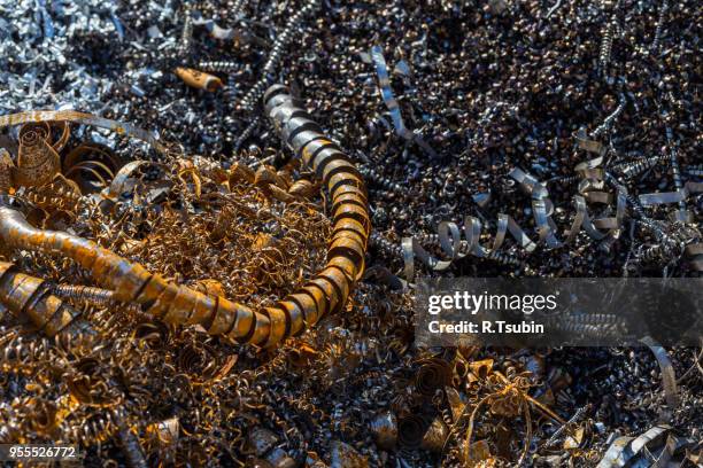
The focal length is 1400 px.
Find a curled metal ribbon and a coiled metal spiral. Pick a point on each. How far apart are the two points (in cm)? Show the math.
Curled metal ribbon: at (516, 231), depth ≈ 90.6 cm
Coiled metal spiral: at (607, 44), depth ≈ 93.1 cm
Difference across the image ≈ 13.9 cm
Depth difference = 93.1 - 90.6 = 2.5 cm
Distance = √(difference across the image² + depth difference²) = √(13.9² + 2.5²) = 14.1 cm
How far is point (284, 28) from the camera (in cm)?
97.6
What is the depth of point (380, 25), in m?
0.966
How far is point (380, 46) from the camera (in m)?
0.956
